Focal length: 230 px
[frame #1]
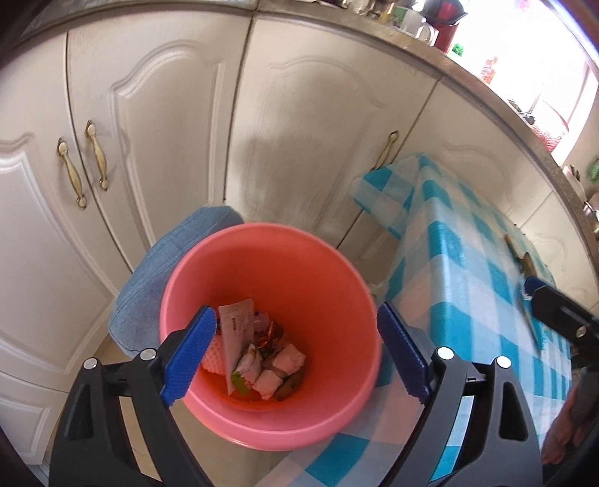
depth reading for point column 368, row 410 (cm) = 16.4
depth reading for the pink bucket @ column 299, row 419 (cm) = 17.3
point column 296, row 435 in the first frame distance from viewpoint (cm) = 13.1
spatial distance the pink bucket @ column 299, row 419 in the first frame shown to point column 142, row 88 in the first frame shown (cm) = 49.3
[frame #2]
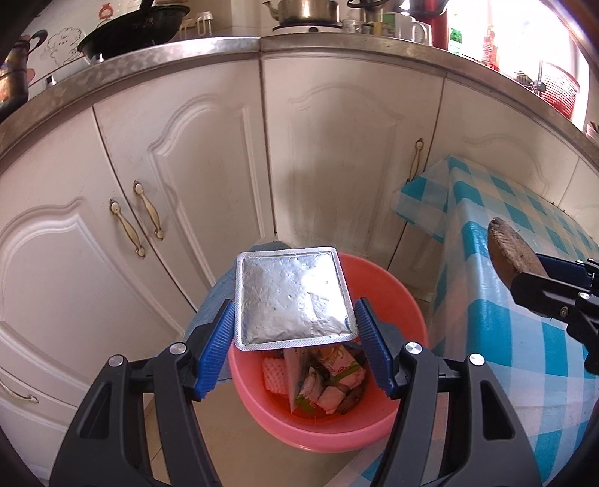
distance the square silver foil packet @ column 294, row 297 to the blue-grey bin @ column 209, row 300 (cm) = 19.3
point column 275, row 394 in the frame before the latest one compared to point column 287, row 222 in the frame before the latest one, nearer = point column 275, row 394 in the frame before the latest one
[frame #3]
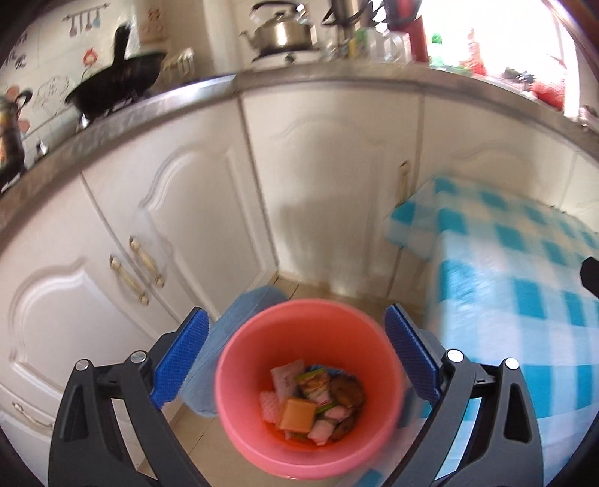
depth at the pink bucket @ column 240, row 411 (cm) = 23.8
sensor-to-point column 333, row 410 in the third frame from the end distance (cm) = 16.5
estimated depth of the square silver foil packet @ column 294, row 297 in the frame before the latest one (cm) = 12.2
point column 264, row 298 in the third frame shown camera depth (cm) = 36.3
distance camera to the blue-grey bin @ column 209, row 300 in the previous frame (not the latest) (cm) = 27.5
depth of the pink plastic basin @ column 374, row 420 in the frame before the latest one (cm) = 16.1
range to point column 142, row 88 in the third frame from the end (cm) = 24.3
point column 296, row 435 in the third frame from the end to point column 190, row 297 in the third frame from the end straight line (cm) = 16.7
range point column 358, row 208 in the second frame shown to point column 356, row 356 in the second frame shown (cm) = 39.8
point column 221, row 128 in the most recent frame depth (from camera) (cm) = 46.9
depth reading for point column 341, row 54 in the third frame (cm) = 44.7
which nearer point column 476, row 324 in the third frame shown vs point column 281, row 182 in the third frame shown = point column 476, row 324 in the third frame shown
